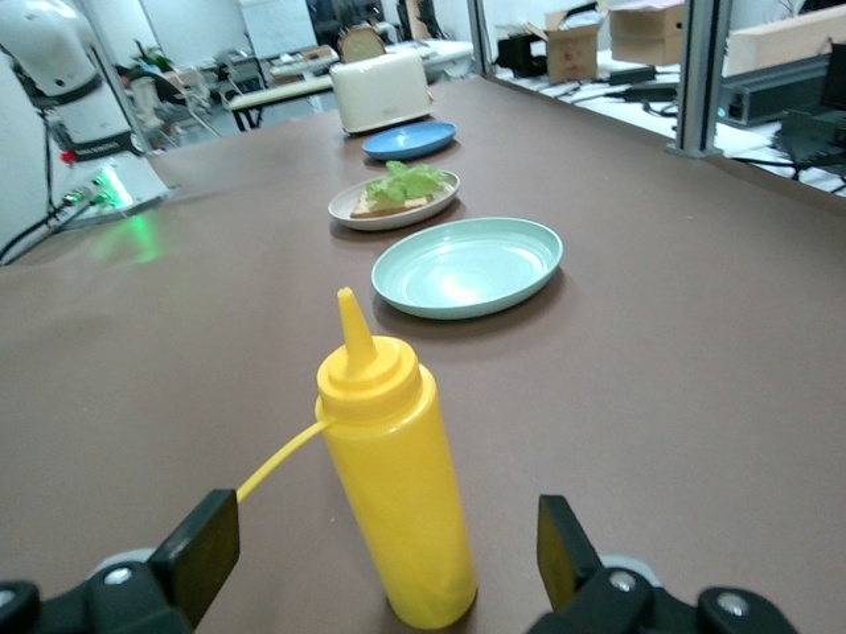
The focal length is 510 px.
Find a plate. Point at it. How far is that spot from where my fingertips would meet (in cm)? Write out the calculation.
Where the fingertips would meet: at (392, 505), depth ~ 16.4 cm
Plate: at (459, 270), depth ~ 55.1 cm
Forward = object depth - fingertip depth = 55.1 - 16.4 = 38.7 cm
Right of the fingertips ~ 4.6 cm
Down from the fingertips ~ -11.2 cm
Distance = sqrt(forward**2 + right**2 + down**2) = sqrt(38.7**2 + 4.6**2 + (-11.2)**2) = 40.5 cm
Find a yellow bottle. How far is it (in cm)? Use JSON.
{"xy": [386, 435], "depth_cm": 17.7}
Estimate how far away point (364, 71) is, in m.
1.211
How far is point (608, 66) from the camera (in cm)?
150.3
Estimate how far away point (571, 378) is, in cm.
38.3
